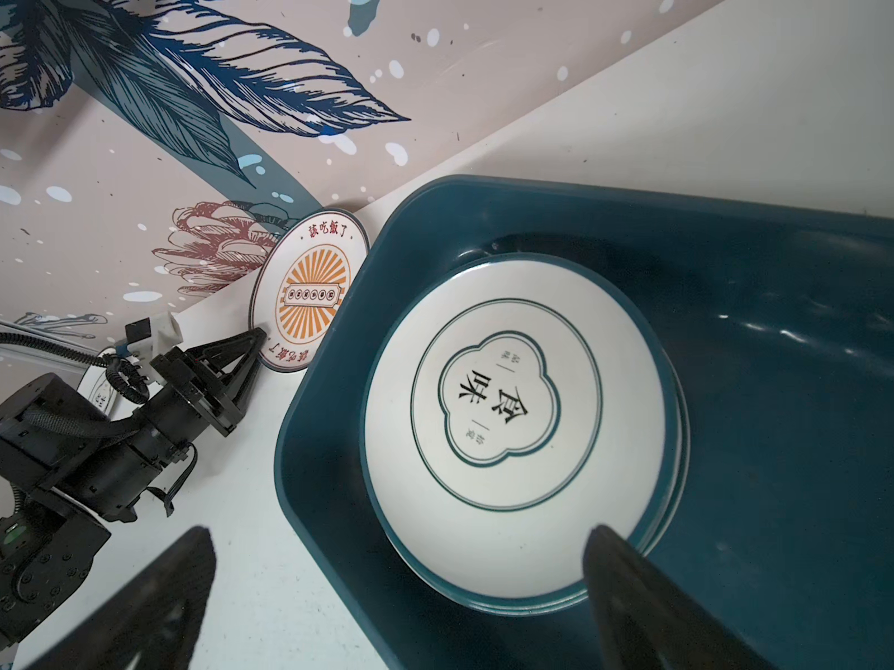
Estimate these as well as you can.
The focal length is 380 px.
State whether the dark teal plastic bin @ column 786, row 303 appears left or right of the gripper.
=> right
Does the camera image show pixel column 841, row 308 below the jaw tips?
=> no
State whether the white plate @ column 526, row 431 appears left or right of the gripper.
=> right
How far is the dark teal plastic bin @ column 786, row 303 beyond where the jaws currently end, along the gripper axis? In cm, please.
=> 10.1 centimeters
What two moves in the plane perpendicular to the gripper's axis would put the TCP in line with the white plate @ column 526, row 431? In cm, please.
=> right 7.2 centimeters, down 5.4 centimeters
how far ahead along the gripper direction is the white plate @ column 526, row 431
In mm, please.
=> 100 millimeters
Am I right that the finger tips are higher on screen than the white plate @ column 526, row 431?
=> no
